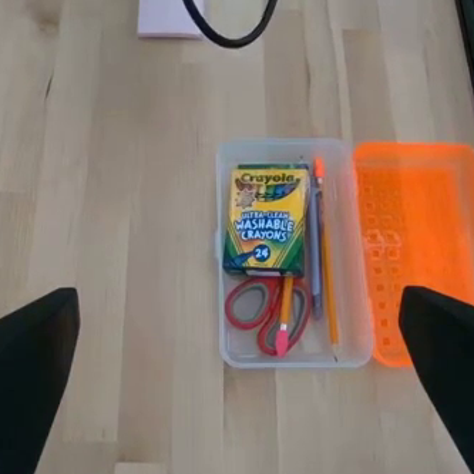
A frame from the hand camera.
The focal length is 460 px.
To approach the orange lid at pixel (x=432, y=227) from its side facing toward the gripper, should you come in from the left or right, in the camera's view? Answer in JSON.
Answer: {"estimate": "left"}
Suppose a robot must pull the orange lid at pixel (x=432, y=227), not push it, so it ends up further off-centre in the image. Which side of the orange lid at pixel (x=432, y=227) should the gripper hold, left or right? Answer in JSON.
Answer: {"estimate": "right"}
